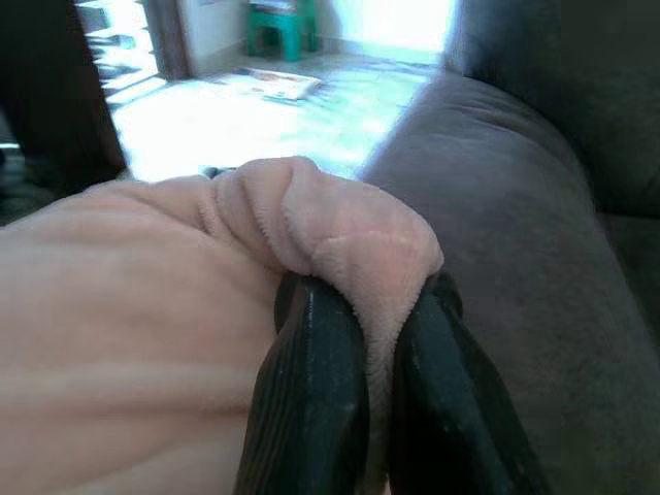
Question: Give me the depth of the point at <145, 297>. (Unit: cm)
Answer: Around 10.5 centimetres.

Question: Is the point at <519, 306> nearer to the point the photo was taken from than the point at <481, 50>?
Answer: Yes.

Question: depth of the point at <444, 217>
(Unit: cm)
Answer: Around 29.6 centimetres.

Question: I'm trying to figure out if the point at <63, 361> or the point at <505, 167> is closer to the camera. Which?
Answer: The point at <63, 361>.

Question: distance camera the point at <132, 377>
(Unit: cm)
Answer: Around 9.2 centimetres.

